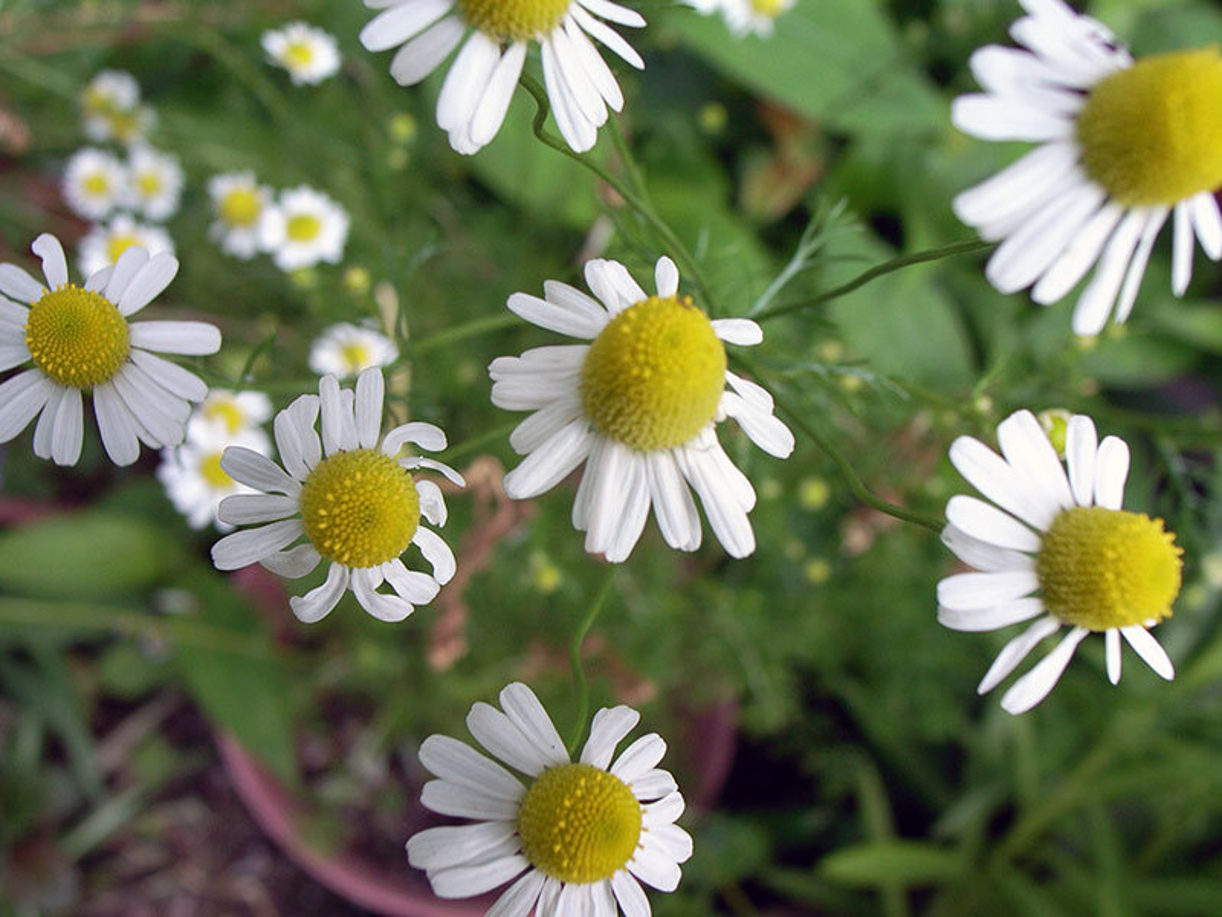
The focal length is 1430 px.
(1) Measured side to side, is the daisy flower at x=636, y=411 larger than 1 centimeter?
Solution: yep
